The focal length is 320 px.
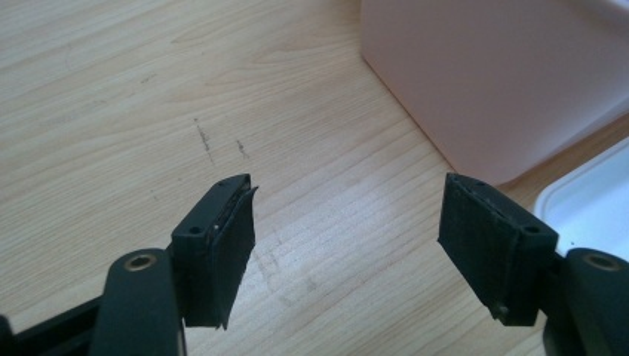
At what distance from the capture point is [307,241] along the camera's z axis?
189mm

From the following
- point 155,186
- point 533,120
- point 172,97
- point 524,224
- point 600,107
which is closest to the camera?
point 524,224

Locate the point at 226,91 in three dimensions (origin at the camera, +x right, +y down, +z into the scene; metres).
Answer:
(-0.064, -0.063, 0.235)

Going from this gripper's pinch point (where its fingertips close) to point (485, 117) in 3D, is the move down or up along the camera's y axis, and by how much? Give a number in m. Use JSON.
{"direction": "up", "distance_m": 0.036}

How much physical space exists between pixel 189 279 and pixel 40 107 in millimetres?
250

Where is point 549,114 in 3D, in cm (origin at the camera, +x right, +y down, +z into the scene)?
(9.8, -2.6, 13.2)

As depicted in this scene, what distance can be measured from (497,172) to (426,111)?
54 mm

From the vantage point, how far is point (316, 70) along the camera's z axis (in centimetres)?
24.0

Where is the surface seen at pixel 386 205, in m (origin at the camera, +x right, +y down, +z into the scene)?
(0.045, 0.017, 0.196)

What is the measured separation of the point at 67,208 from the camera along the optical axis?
7.95 inches

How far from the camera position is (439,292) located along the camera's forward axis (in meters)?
0.175

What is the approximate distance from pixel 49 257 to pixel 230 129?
132 mm

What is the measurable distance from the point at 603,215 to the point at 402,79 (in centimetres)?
14.3

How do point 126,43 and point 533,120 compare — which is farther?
point 126,43

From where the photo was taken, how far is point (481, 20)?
132mm

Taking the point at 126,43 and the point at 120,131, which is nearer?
the point at 120,131

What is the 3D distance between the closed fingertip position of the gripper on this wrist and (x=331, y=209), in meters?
0.084

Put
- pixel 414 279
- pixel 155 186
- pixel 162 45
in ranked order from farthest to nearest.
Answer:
pixel 162 45, pixel 155 186, pixel 414 279

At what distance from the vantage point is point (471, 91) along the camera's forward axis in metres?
0.159

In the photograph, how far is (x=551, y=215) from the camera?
0.189 metres

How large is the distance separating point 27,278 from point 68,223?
0.117 feet

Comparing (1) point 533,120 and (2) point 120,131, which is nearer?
(1) point 533,120

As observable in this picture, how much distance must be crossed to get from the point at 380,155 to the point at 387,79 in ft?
0.179

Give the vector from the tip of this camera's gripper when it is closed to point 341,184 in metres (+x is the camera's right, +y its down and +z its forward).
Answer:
(0.007, -0.002, 0.090)

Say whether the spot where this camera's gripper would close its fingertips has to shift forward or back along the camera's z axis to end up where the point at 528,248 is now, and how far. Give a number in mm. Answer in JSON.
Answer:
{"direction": "back", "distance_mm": 45}

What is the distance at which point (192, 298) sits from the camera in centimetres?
7.2

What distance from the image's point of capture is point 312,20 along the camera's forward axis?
0.261 metres
